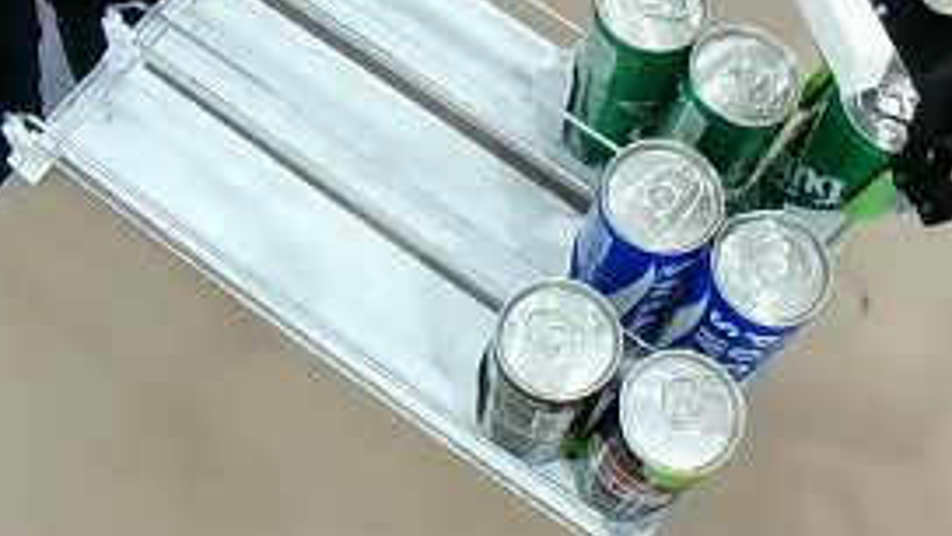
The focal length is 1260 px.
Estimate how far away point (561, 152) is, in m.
0.66
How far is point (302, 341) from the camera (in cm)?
61.2
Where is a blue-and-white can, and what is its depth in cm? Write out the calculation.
Pixel: (656, 215)
Edges: (596, 204), (697, 260)
Span in pixels = √((697 − 596)² + (260 − 204)²) = 115 px
Real span ≈ 4.7 cm
Distance from the camera = focal length × real span / span in pixels = 1260 × 4.7 / 115 = 51.5 cm
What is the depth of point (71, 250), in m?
0.61
